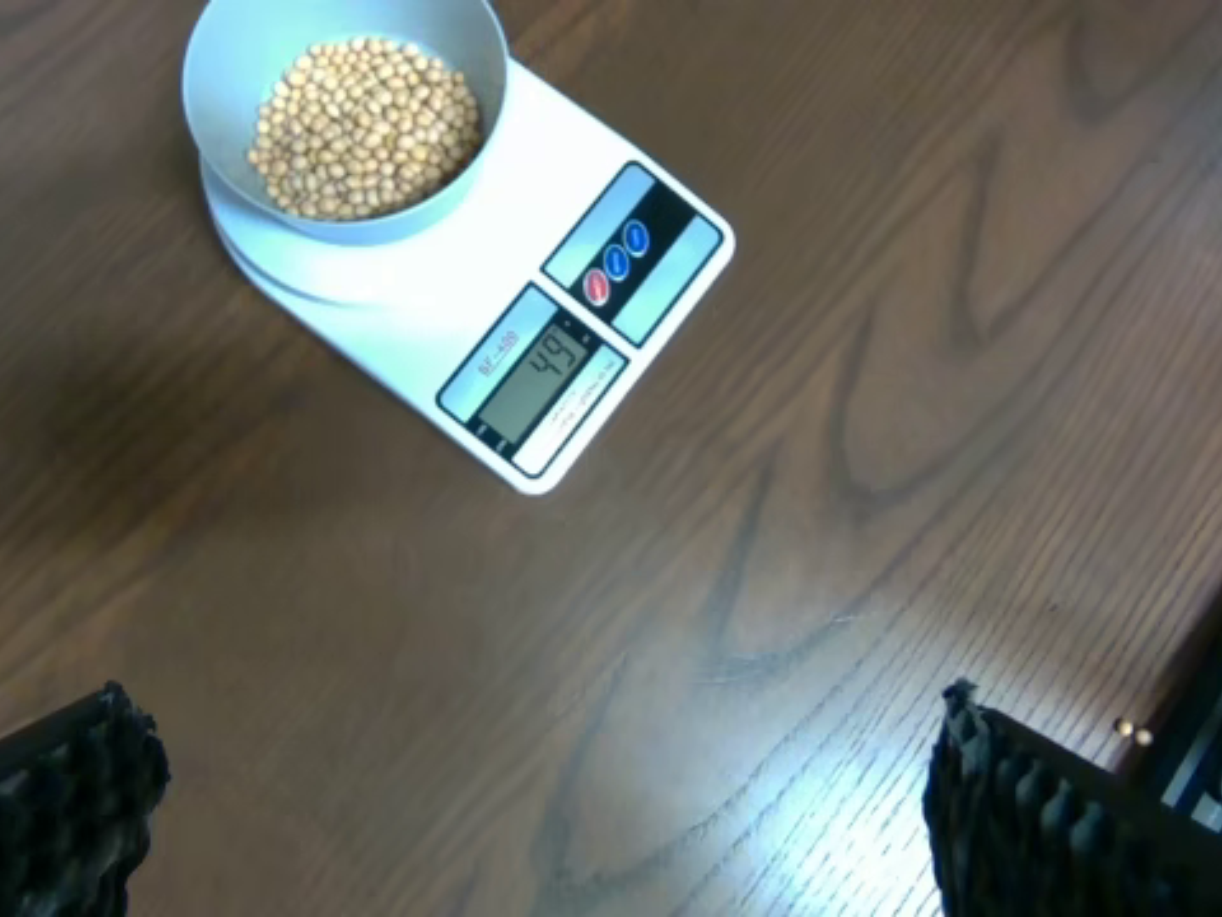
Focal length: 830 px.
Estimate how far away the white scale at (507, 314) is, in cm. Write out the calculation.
Real size ≈ 15.2 cm
Edge pixels: (355, 360), (560, 95)
Apparent size = √((560 - 355)² + (360 - 95)²) = 335 px
Depth = focal length · real size / apparent size = 830 · 15.2 / 335 = 37.7 cm
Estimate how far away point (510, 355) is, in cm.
35.3
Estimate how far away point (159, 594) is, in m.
0.351
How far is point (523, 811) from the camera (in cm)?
34.1
